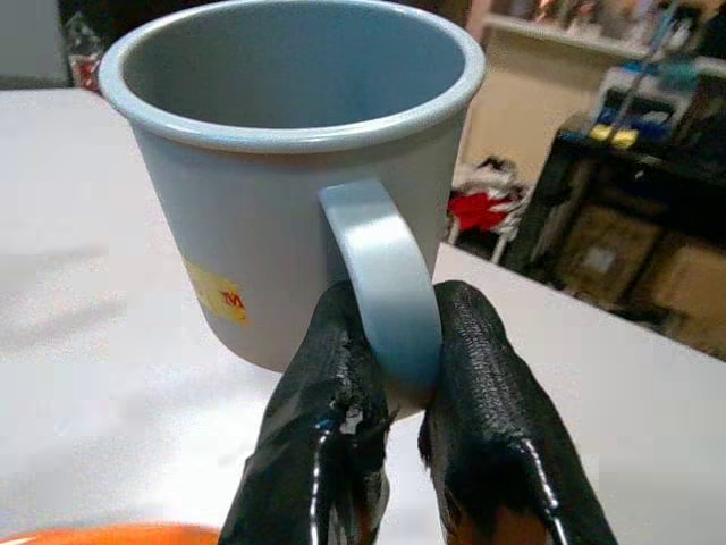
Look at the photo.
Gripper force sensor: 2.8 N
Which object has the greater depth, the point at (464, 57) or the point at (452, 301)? The point at (464, 57)
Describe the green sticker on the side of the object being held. The sticker is yellow rather than green, with a red letter M visible on it.
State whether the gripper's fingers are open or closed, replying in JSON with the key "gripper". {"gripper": "closed"}
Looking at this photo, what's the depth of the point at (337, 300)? 79 mm
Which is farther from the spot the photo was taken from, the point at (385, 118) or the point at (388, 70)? The point at (388, 70)
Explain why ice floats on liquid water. Ice floats because water expands as it freezes, making ice less dense than liquid water.
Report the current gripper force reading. 2.8 N
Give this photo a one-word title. Grasp
